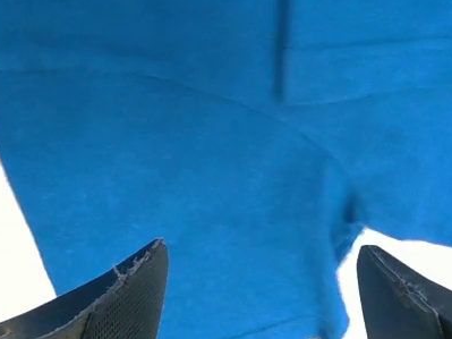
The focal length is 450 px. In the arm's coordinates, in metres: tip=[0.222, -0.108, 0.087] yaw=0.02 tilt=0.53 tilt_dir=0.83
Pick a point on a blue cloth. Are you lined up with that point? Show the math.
Blue cloth: pixel (237, 92)
Where the gripper would land: (208, 167)
Error right in the image ≈ 0.016 m
Error up in the image ≈ 0.035 m
Image right, in the arm's axes = (cos(yaw), sin(yaw)) = (cos(0.02), sin(0.02)) = (1.000, 0.020)
Image up, in the arm's axes = (-sin(yaw), cos(yaw)) = (-0.020, 1.000)
Move = error right * image right + error up * image up = 0.016 * (1.000, 0.020) + 0.035 * (-0.020, 1.000) = (0.015, 0.035) m
Goal = tip + move = (0.222, -0.108) + (0.015, 0.035) = (0.237, -0.073) m
Distance to move = sqrt(0.015^2 + 0.035^2) = 0.038 m
Lined up (within 0.02 m)? 0.038 >= 0.02, so no
